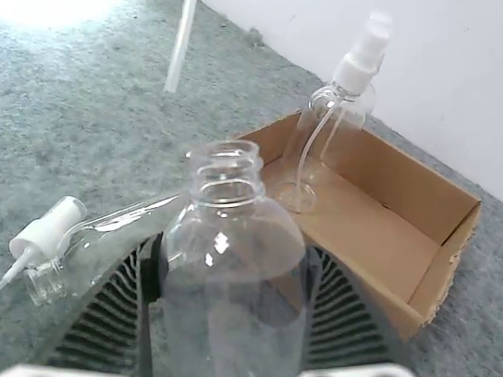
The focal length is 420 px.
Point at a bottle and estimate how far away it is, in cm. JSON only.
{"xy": [234, 261], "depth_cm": 11.1}
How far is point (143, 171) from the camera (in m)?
0.33
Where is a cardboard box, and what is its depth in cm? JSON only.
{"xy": [390, 217], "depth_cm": 37.7}
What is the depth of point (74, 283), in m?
0.23
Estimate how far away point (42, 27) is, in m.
0.45
